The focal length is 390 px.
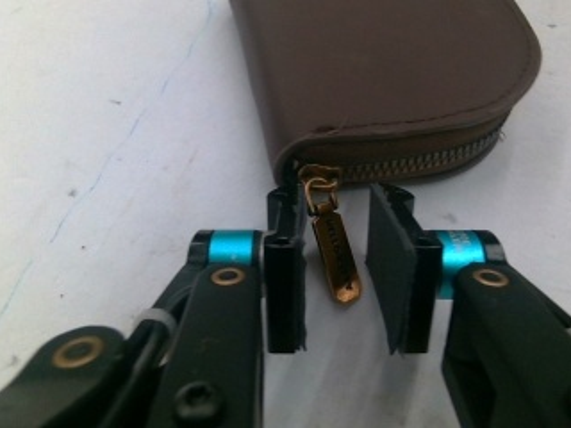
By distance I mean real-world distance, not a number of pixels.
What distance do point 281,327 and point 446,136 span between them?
0.066 meters

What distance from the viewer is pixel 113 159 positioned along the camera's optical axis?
13.0 centimetres

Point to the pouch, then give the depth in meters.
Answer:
[388,72], 0.105 meters

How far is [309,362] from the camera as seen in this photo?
3.88 inches

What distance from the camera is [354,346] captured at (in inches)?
3.92

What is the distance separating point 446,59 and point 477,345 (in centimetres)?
8.0

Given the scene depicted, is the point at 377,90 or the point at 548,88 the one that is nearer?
the point at 377,90

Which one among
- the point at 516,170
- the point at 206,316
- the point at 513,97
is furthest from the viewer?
the point at 516,170

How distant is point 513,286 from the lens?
6.6 centimetres

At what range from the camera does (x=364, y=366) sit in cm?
9.7

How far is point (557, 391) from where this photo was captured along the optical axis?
4.6 cm

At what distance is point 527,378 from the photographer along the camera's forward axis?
48 mm

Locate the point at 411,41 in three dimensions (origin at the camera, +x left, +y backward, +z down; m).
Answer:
(-0.036, -0.110, -0.050)

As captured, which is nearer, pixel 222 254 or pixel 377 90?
pixel 222 254

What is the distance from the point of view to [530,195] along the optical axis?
116 mm

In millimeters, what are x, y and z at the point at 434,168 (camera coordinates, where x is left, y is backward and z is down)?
(-43, -110, -13)

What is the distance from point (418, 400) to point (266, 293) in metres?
0.050

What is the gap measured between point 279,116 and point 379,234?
0.136ft
